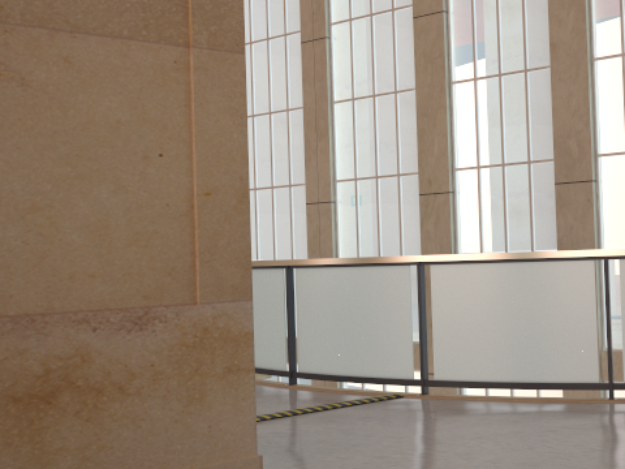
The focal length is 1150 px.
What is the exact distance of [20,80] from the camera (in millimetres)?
8398

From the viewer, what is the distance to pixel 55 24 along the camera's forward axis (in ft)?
28.2

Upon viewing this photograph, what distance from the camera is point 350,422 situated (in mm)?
12446

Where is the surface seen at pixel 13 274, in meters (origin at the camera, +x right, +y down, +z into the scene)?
(-2.09, 0.28, 8.32)

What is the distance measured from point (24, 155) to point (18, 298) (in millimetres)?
1016

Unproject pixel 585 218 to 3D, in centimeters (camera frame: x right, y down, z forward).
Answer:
(473, -28, 1969)

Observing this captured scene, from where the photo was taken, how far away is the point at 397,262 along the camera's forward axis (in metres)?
14.6

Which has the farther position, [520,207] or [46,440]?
[520,207]

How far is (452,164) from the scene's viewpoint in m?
22.1

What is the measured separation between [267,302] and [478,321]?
12.5 ft

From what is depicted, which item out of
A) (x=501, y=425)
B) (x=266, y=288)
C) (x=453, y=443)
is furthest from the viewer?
(x=266, y=288)

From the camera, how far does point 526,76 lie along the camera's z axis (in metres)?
20.7

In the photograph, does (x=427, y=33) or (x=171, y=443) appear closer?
(x=171, y=443)

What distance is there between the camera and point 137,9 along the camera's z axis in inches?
357

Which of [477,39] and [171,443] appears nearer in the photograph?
[171,443]

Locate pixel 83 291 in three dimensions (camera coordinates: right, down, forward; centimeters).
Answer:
(-168, 42, 868)

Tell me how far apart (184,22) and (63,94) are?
1290 millimetres

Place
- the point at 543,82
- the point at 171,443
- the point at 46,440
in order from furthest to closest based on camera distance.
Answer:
the point at 543,82, the point at 171,443, the point at 46,440

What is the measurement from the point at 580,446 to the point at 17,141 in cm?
554

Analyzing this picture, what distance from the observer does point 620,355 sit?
19.3 metres

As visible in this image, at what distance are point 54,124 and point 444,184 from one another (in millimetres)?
14206

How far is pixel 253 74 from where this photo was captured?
2651cm

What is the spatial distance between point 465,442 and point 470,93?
11982 millimetres
